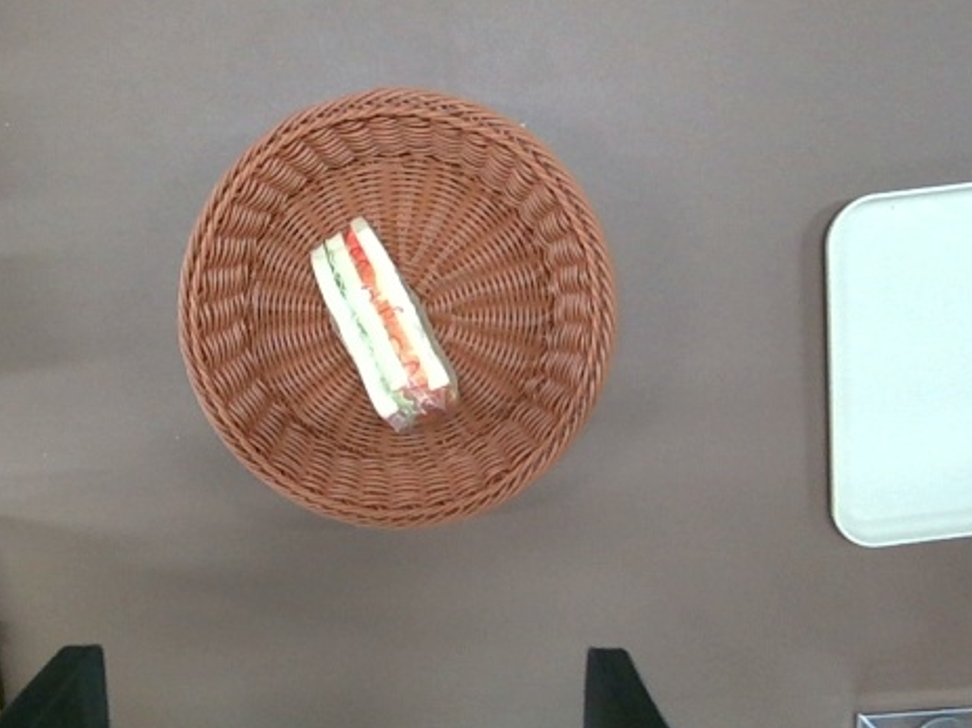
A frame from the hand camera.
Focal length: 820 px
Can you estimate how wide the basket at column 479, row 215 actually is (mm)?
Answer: 291 mm
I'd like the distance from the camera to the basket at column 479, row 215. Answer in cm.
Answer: 57.2 cm
